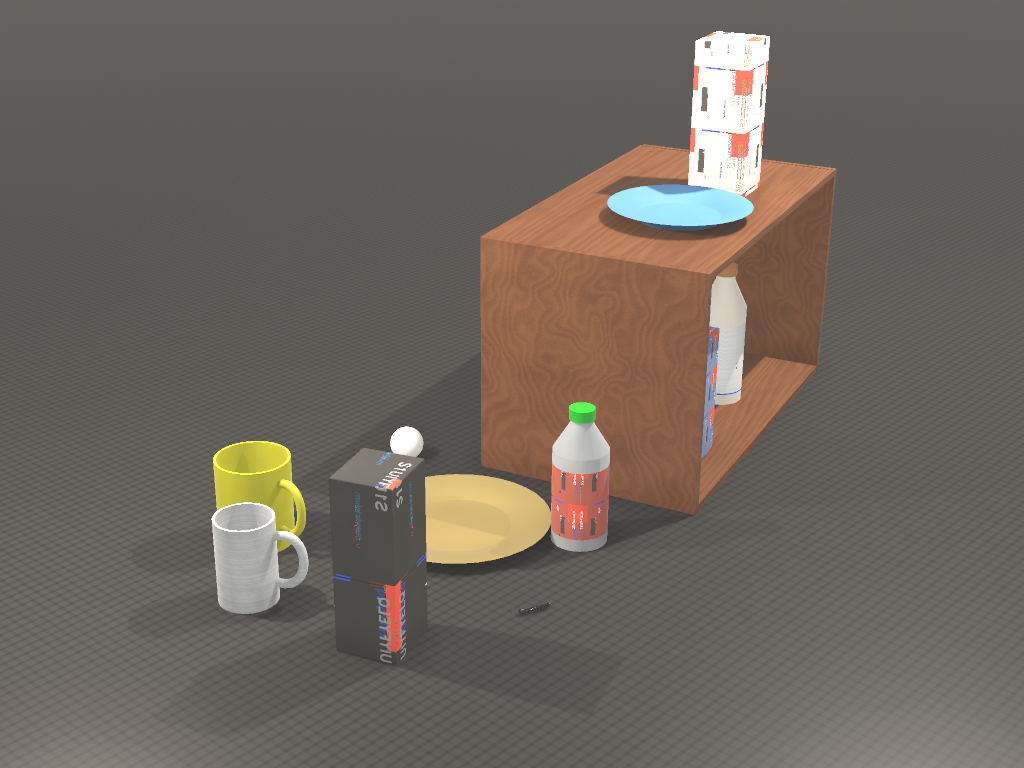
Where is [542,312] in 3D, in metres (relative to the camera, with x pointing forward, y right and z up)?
(1.836, 0.037, 0.086)

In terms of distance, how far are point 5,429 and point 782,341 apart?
1110mm

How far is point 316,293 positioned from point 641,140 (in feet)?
4.052

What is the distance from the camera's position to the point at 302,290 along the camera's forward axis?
8.435 ft

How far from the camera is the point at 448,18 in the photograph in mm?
5040

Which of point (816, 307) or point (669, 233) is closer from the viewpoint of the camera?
point (669, 233)

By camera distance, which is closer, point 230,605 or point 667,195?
point 230,605

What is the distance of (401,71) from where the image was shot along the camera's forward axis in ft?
13.923

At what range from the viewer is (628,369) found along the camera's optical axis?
5.938 feet

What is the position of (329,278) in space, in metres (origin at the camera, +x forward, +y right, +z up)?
(2.628, -0.315, 0.182)

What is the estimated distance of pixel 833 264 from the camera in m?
2.715

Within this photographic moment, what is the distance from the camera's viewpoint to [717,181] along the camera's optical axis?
1995mm

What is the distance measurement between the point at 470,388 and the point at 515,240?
408 millimetres

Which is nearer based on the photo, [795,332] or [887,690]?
[887,690]

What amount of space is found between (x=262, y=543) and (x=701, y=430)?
53.5 centimetres

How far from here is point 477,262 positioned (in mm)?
2713

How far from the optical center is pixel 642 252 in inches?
70.50
